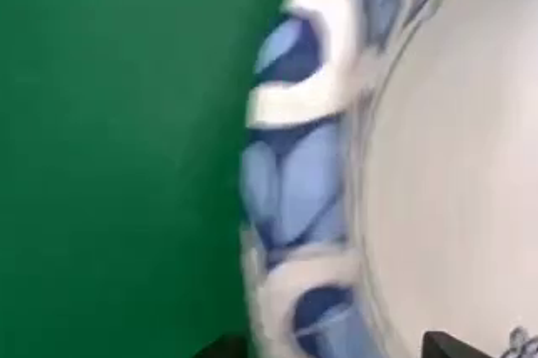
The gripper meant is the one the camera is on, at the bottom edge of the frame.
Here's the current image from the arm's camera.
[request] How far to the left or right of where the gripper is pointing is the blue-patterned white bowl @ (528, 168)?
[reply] 0.047 metres right
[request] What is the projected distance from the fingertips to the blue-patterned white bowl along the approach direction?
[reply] approx. 0.030 metres
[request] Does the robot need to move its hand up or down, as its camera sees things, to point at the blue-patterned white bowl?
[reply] up
